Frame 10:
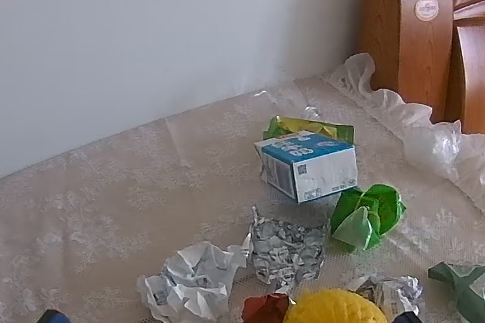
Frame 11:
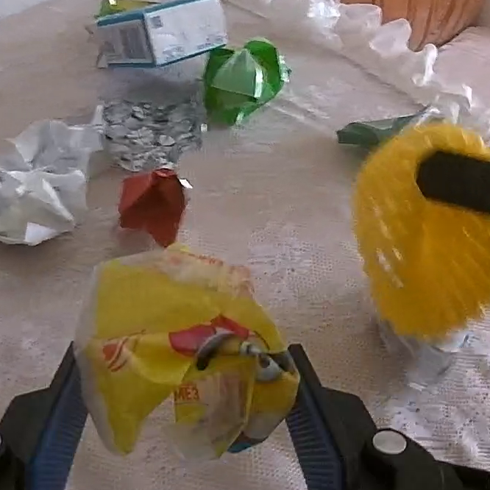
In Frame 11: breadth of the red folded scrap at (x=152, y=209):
4cm.
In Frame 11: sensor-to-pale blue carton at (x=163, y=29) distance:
28cm.
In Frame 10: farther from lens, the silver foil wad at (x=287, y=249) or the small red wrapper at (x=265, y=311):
The silver foil wad.
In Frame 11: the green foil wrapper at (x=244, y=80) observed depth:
26cm.
